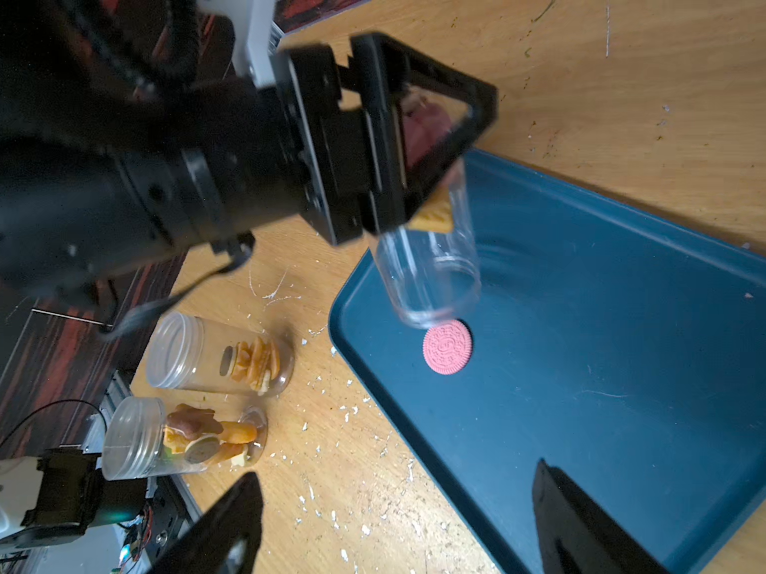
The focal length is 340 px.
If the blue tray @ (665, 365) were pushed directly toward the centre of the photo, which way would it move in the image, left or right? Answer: left
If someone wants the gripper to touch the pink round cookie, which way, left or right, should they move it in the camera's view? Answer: right
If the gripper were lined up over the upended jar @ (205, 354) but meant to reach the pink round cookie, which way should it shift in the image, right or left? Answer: right
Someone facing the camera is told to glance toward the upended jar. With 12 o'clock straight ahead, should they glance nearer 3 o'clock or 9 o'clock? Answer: 3 o'clock
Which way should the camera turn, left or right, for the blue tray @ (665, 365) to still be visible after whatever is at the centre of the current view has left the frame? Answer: right
